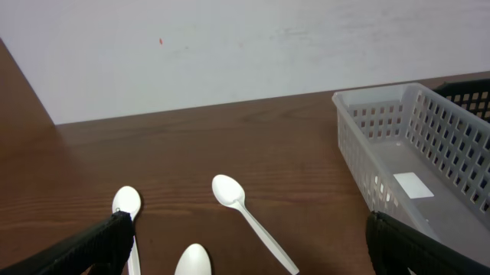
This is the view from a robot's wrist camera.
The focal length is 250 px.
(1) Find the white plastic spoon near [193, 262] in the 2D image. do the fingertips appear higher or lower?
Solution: Higher.
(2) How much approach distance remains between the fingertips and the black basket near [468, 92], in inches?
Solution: Around 10.5 inches.
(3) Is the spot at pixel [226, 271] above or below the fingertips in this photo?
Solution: Below.
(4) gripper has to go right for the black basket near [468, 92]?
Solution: Yep.
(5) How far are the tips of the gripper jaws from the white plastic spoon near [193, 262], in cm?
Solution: Around 19.4 centimeters.
